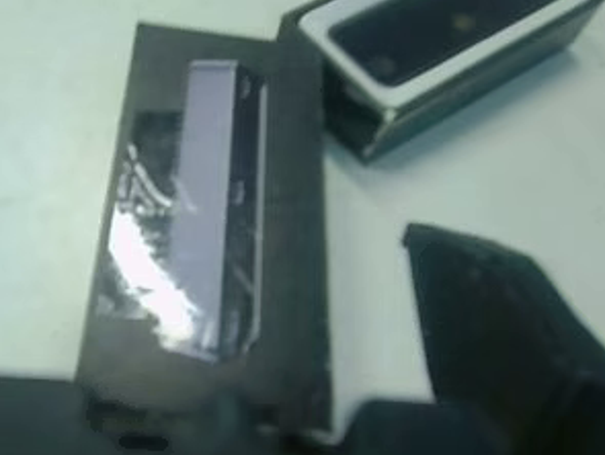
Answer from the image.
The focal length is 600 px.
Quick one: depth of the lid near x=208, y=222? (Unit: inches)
5.5 inches
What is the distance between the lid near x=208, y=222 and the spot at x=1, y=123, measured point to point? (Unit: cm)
7.8 centimeters
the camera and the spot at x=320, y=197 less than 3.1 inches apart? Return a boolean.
false
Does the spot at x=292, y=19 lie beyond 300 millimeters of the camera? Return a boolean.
false
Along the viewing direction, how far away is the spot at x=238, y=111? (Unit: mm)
161 millimeters
